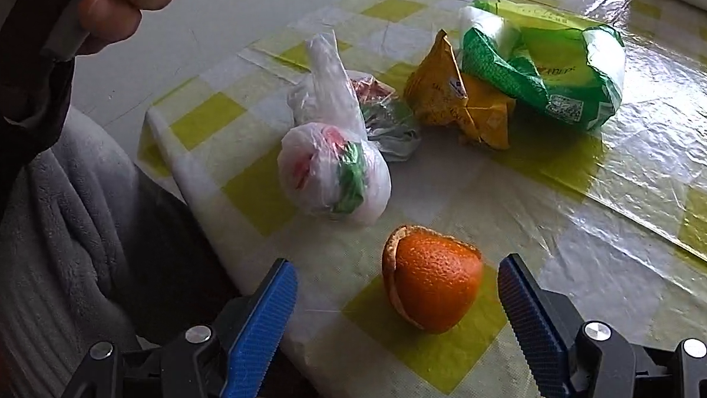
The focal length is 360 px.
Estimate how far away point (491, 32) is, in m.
0.23
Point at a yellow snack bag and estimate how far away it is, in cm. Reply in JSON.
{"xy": [457, 106], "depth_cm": 18.2}
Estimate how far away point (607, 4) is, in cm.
35.7
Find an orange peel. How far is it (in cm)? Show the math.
Position in the image: (433, 286)
Endpoints: (381, 264), (476, 298)
Apparent span = √((476 − 381)² + (298 − 264)²) = 101 px
Physical span ≈ 3.5 cm
Distance from the camera = focal length × physical span / apparent span = 360 × 3.5 / 101 = 12.5 cm
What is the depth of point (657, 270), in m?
0.13
